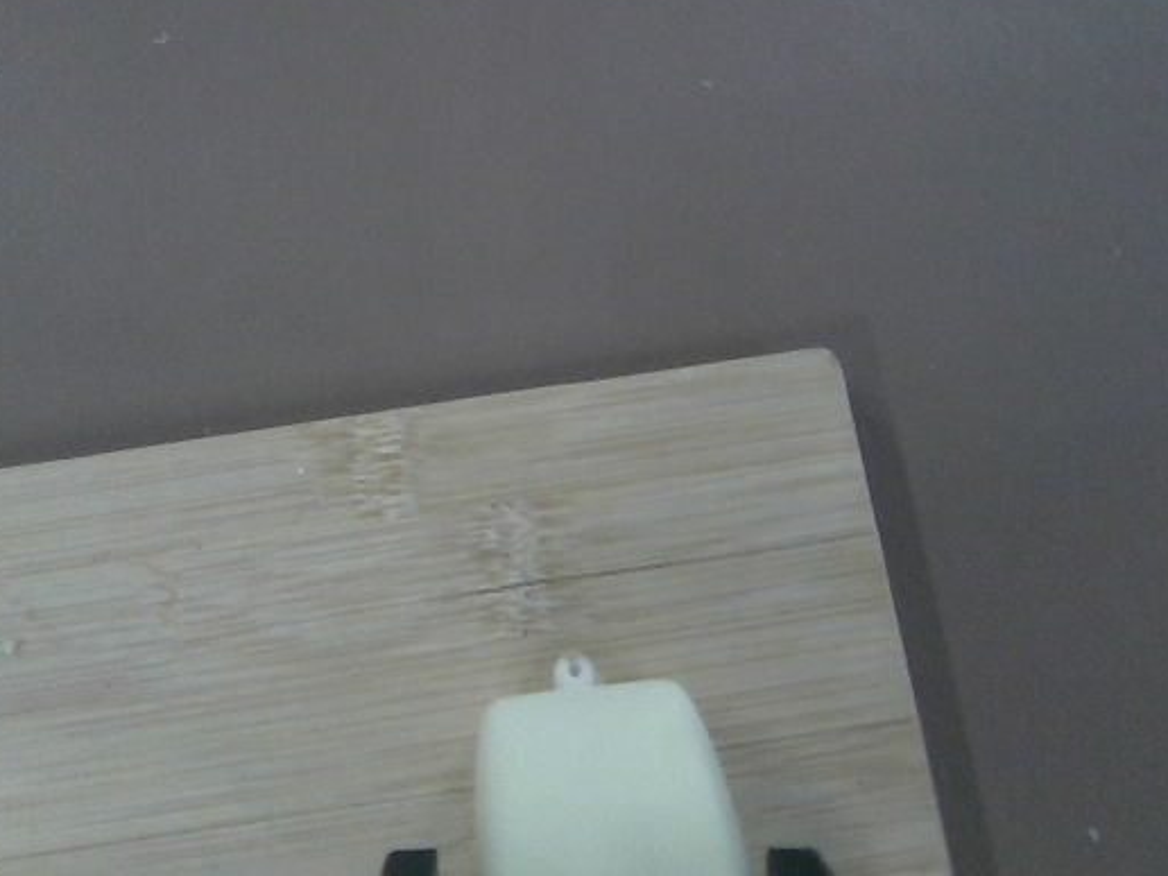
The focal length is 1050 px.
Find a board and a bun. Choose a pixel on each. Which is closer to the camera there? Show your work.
Board: at (254, 580), depth ≈ 18.2 cm
Bun: at (607, 773), depth ≈ 14.8 cm
Depths: 14.8 < 18.2
Closer: bun
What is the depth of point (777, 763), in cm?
17.5
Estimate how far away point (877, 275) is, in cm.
21.1
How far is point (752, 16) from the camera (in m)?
0.22
